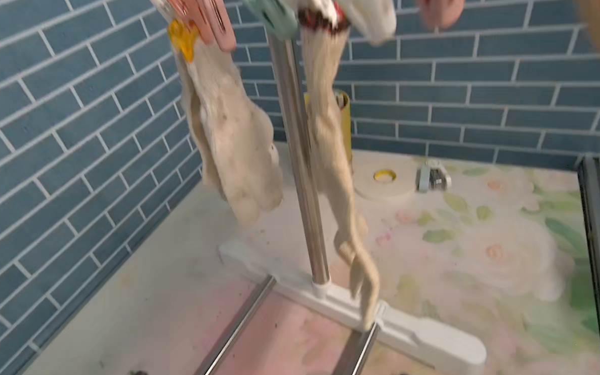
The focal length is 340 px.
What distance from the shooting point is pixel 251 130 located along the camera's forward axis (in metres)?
0.335

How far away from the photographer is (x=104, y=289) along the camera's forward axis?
564mm

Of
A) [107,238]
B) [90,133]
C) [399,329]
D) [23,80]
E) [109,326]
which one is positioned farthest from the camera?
[107,238]

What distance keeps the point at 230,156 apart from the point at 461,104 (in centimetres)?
51.6

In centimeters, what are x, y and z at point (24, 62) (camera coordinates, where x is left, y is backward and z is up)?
(39.9, -45.6, 16.9)

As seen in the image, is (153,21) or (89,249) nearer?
(89,249)

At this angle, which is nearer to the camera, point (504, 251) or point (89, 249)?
point (504, 251)

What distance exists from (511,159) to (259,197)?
0.557 m

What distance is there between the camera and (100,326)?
510 millimetres

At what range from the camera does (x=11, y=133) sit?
1.469ft

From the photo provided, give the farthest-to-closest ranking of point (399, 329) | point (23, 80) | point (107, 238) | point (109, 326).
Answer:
point (107, 238) → point (109, 326) → point (23, 80) → point (399, 329)

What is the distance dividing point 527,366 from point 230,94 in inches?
16.90

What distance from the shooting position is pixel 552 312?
0.447 m

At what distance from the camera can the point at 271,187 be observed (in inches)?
14.55

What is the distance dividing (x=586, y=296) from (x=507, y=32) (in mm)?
384

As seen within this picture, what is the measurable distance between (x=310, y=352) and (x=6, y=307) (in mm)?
451

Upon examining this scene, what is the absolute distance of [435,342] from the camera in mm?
386

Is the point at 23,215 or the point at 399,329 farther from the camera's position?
the point at 23,215

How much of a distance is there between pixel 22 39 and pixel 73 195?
230mm

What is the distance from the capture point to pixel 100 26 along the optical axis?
55.7cm

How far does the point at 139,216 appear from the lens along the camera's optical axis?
68.3 cm

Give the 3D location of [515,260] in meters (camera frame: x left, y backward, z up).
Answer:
(-0.301, -0.506, -0.098)

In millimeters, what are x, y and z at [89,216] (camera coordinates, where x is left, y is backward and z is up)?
(381, -575, -49)
